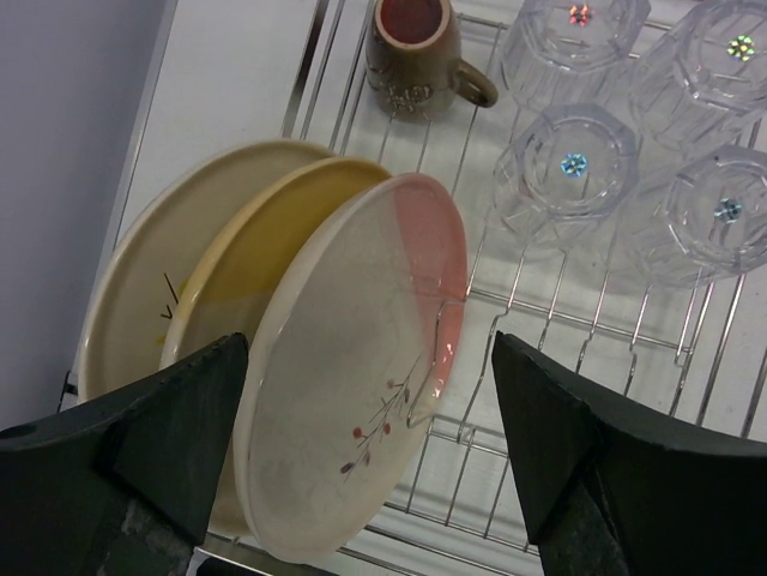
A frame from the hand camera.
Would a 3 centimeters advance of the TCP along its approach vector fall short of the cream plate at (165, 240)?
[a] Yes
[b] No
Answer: [a]
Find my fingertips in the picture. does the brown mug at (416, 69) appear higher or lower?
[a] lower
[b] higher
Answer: [b]
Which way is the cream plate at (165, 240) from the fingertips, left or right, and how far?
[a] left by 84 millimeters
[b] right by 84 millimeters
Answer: [a]
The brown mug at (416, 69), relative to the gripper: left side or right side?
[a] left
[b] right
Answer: [b]
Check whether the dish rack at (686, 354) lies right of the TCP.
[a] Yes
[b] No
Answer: [a]
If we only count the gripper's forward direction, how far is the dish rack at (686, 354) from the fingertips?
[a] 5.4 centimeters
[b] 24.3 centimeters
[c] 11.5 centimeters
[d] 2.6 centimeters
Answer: [c]
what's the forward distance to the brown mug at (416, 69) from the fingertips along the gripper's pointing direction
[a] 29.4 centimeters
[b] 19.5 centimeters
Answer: [b]
